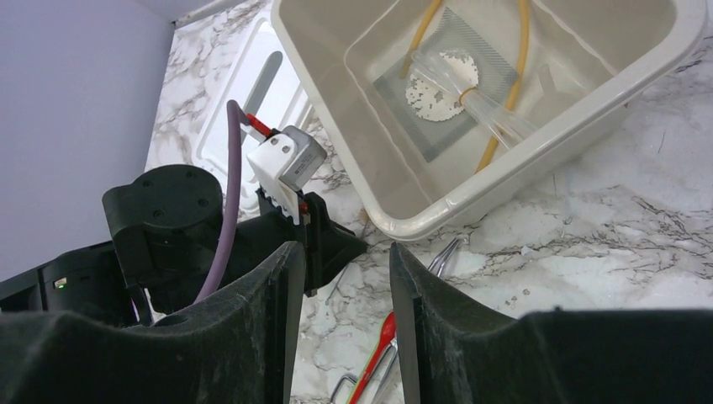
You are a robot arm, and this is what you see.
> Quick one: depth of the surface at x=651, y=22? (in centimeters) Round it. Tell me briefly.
Roughly 21 centimetres.
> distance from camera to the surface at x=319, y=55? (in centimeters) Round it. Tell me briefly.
About 38 centimetres.
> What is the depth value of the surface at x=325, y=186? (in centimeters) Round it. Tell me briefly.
Close to 47 centimetres.
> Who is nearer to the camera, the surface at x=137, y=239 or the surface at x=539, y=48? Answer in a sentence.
It looks like the surface at x=137, y=239 is nearer.
